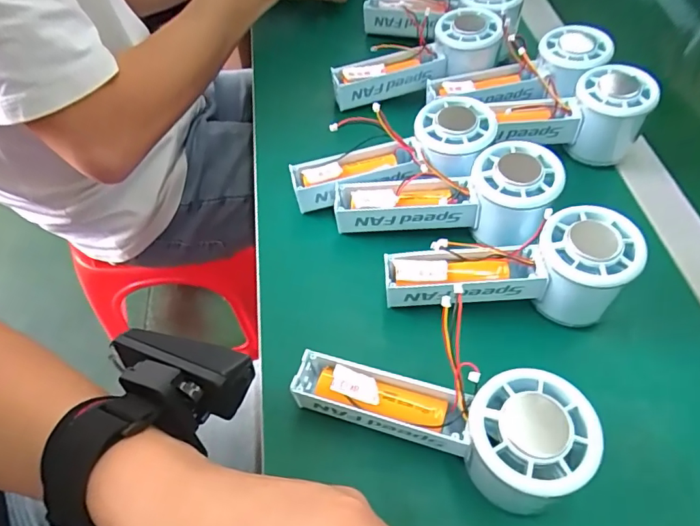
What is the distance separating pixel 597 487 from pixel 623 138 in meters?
0.267

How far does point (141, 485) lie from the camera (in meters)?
0.195

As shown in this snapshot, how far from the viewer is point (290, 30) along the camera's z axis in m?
0.497

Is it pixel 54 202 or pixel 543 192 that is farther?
pixel 54 202

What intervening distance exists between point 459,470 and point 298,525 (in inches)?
4.44

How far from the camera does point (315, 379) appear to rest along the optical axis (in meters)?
0.287

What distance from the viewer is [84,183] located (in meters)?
0.543

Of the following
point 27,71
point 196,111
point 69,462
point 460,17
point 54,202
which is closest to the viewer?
point 69,462

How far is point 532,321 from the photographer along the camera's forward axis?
31.7cm

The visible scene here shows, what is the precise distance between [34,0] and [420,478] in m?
0.403

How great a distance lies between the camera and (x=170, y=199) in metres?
0.623

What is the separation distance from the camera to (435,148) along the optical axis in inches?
13.28

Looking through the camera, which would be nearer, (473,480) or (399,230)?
(473,480)

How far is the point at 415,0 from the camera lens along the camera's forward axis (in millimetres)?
486

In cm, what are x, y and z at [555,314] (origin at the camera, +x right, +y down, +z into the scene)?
(13.3, 3.3, 31.1)

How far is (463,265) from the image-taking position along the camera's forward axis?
1.018 feet

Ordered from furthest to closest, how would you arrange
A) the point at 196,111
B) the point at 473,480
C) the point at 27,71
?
the point at 196,111, the point at 27,71, the point at 473,480

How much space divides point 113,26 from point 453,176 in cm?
37.8

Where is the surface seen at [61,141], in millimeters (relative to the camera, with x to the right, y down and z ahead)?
(-235, -99, 395)

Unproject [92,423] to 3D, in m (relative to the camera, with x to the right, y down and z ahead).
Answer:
(-0.113, 0.071, 0.213)

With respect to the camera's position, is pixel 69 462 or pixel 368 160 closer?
pixel 69 462

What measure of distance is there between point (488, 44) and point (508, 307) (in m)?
0.230

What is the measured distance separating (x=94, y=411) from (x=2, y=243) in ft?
6.110
